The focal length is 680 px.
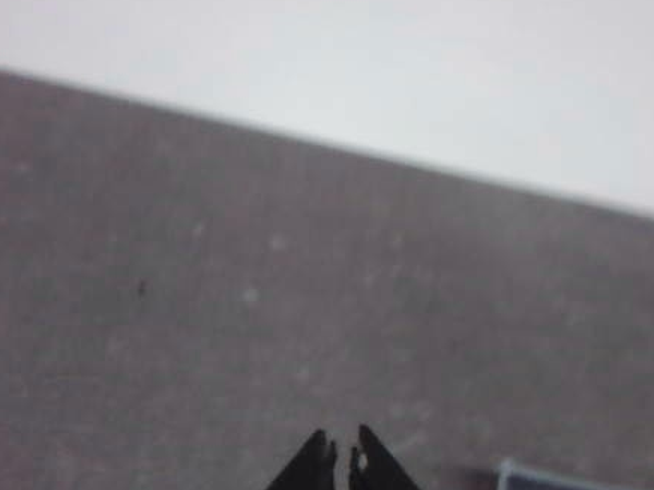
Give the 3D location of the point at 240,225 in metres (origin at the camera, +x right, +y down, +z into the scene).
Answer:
(-0.074, -0.017, 0.587)

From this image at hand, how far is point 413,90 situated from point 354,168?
10.0cm

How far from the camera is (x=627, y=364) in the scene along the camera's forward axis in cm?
57.2

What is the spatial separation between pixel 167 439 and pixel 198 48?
426mm

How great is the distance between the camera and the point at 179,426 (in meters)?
0.407

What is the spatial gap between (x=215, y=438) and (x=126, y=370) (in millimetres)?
74

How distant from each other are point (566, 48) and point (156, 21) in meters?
0.405

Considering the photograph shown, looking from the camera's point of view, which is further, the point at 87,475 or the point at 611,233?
the point at 611,233

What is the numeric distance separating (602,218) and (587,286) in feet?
0.543

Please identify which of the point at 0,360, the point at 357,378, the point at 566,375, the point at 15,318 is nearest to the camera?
the point at 0,360

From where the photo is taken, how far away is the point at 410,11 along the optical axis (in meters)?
0.675

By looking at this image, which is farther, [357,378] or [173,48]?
[173,48]

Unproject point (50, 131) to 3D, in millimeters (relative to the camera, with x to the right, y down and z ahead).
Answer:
(-247, -101, 626)

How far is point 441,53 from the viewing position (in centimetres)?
69.9

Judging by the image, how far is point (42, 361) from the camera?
419mm

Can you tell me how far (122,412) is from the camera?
0.404m

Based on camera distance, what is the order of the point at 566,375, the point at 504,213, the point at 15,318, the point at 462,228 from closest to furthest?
the point at 15,318 → the point at 566,375 → the point at 462,228 → the point at 504,213

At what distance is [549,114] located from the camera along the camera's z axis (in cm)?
74.2

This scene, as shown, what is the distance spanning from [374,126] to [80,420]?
1.515 ft

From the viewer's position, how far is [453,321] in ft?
1.833

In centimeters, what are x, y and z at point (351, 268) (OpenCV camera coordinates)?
(2.1, 2.0, 57.9)

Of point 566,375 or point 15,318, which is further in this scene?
point 566,375

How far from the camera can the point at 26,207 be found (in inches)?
20.92
